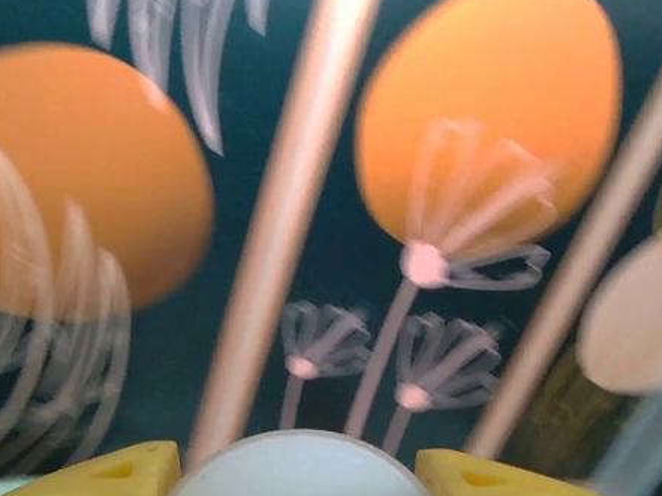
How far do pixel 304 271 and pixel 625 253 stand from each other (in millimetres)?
370

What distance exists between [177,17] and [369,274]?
288 mm

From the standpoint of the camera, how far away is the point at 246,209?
0.503m

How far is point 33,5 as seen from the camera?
384 millimetres

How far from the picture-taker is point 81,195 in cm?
45.1

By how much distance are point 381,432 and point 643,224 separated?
36.6 centimetres

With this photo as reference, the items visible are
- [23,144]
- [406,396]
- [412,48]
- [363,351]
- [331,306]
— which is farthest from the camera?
[406,396]

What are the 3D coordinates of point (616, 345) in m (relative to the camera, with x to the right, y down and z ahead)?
(0.346, 0.119, 0.747)

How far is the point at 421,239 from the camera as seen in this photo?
0.578 metres

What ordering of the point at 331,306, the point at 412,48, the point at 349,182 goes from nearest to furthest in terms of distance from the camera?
1. the point at 412,48
2. the point at 349,182
3. the point at 331,306

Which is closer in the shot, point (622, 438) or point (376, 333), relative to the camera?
point (376, 333)

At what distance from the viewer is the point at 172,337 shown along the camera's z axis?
21.10 inches

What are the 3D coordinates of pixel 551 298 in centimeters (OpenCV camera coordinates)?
(24.3, 5.7, 67.4)

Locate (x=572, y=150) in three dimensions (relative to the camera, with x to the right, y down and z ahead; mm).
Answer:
(230, -93, 589)

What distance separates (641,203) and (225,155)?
44.8 cm

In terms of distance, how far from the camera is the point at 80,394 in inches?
20.86

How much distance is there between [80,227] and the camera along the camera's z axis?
46.1 cm

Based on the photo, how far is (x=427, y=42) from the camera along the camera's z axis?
0.490 meters

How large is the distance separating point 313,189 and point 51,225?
21.8 cm

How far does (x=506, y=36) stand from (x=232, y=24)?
23.3 cm

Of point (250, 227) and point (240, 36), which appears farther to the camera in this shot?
point (250, 227)

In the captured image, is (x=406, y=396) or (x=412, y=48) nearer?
(x=412, y=48)

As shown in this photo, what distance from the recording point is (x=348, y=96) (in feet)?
1.603
